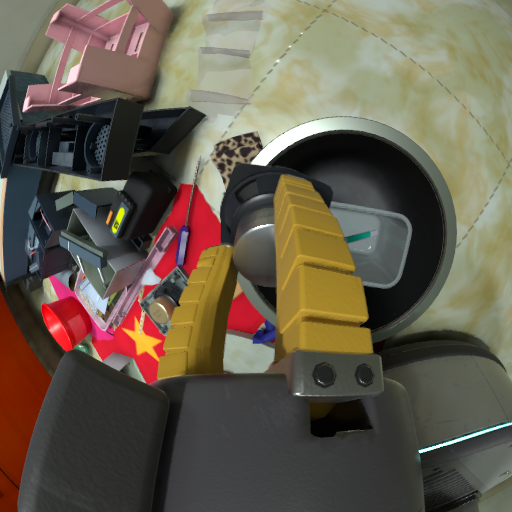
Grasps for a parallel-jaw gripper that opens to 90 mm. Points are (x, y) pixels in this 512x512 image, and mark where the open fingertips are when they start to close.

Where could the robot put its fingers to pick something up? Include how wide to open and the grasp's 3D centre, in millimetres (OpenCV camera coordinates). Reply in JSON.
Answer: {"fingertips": [[180, 224], [195, 237]], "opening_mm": 37, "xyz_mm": [-116, -43, 384]}

